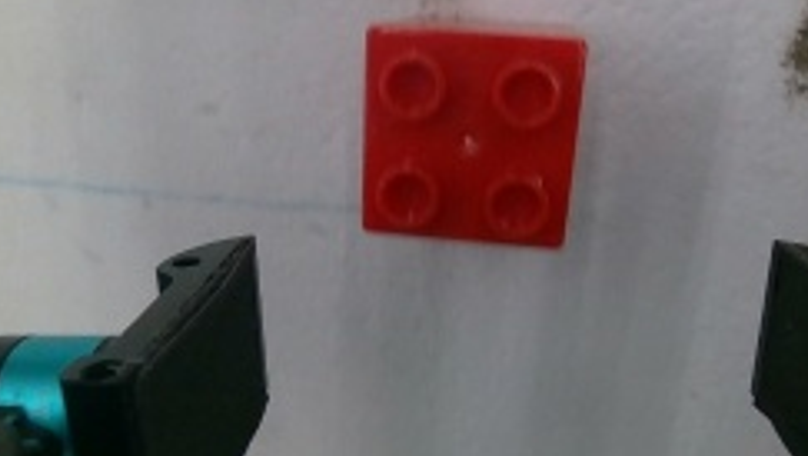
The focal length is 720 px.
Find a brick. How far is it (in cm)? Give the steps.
Location: (477, 138)
Opposite edges: (362, 125), (578, 143)
Apparent size = √((578 − 362)² + (143 − 125)²) = 217 px
True size ≈ 3.2 cm
Distance = focal length × true size / apparent size = 720 × 3.2 / 217 = 10.6 cm
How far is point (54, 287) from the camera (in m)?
0.168
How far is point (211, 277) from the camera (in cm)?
9.0
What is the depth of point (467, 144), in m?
0.108
